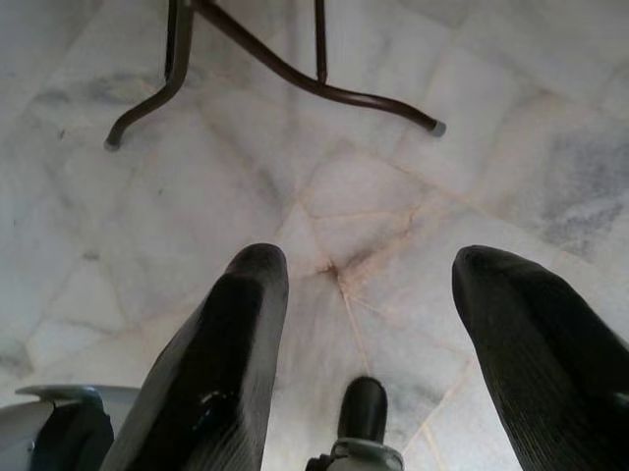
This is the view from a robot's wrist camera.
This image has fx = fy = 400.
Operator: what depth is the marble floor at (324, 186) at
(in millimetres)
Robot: 717 mm.
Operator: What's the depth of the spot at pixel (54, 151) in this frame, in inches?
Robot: 33.2 in.
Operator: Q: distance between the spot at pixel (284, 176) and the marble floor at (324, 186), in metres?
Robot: 0.080 m.
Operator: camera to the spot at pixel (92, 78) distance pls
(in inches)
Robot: 33.7 in.
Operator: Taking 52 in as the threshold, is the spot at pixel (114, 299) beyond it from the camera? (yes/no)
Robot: No.
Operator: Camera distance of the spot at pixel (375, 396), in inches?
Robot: 24.2 in.
